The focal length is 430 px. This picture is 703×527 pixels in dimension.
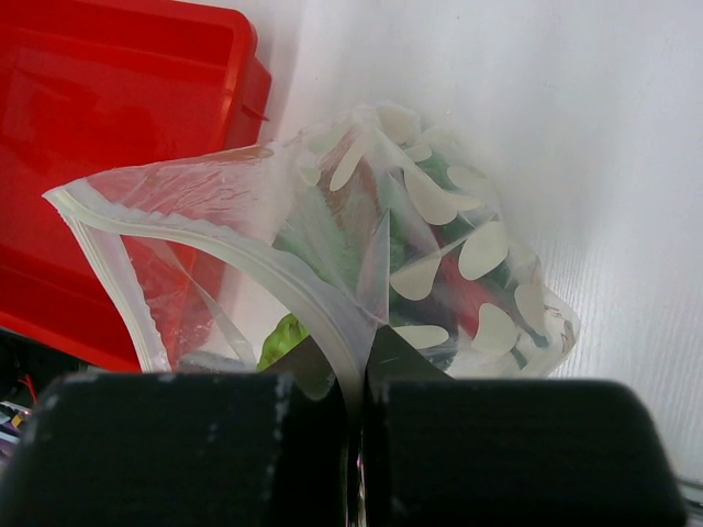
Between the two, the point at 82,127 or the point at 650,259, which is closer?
the point at 650,259

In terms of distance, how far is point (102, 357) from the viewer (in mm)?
349

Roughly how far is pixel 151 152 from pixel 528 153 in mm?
320

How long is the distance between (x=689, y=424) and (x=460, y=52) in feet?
1.029

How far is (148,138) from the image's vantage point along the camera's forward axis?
0.386 m

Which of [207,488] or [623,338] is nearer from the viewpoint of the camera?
[207,488]

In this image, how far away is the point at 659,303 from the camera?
0.293 m

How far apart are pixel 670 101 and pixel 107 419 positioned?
0.371m

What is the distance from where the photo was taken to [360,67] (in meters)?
0.336

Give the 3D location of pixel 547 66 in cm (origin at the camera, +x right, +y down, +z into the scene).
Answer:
(14.2, -14.2, 30.9)

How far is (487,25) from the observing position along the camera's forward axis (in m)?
0.317

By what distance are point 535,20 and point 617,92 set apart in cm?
7.9

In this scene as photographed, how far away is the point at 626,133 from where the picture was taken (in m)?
0.297

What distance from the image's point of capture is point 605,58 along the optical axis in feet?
0.985

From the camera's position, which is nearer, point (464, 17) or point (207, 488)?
point (207, 488)

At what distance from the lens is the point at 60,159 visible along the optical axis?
1.360 ft

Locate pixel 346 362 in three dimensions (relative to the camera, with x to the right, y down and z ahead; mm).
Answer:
(-1, 21, 91)
